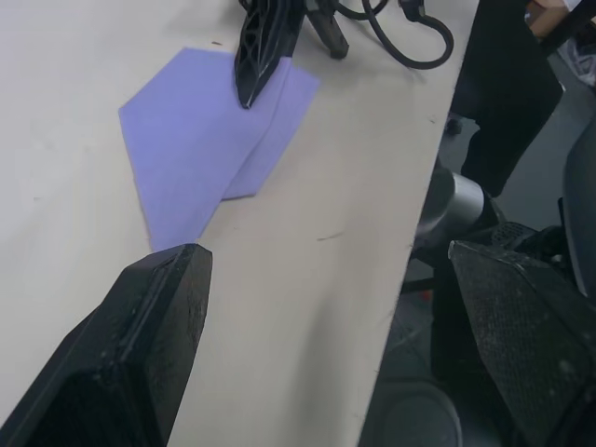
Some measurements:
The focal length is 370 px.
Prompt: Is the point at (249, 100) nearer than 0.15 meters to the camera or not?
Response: nope

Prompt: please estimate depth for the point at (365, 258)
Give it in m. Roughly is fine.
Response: 0.19 meters

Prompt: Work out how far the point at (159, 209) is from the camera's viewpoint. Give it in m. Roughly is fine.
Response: 0.18 meters

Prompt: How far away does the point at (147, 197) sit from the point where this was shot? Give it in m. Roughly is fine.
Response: 0.18 meters

